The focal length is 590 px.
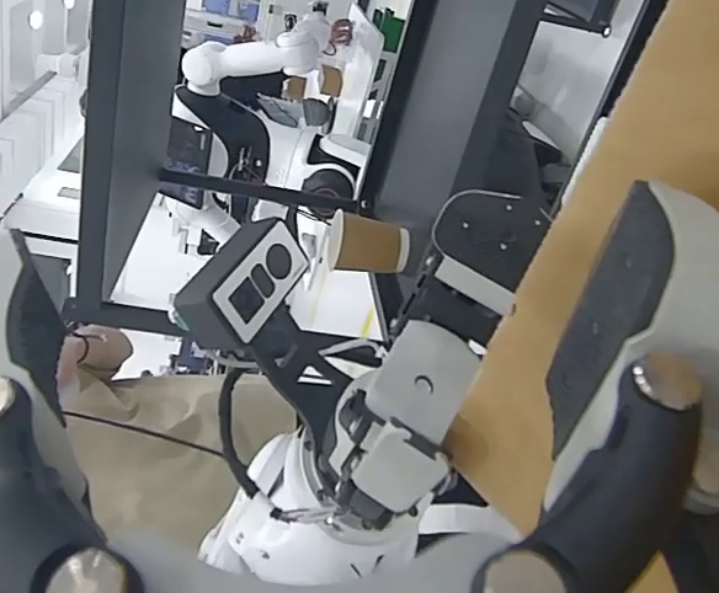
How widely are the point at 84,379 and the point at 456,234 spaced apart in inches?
28.39

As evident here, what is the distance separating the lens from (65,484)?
8.1 cm

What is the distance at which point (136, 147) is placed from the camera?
22.71 inches

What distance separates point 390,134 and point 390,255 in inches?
8.17

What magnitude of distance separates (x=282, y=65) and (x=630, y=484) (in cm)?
148.0

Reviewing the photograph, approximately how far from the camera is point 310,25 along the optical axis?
1402 millimetres

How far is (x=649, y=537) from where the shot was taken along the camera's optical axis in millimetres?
71

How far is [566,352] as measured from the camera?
0.100m

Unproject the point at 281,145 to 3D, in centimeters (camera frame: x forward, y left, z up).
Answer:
(157.9, 21.5, 38.7)

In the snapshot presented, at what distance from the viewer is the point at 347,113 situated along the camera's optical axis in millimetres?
1653

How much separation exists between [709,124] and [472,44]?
0.471 m

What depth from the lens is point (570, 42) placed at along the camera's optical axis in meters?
1.640

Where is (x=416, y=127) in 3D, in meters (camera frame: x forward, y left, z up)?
(0.696, -0.069, 0.193)

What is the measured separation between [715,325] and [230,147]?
1.478 meters

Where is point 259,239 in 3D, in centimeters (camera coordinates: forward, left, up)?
(29.7, 5.0, 2.5)

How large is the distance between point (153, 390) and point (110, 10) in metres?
0.591

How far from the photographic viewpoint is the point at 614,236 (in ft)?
0.319

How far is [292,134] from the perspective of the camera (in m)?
1.593
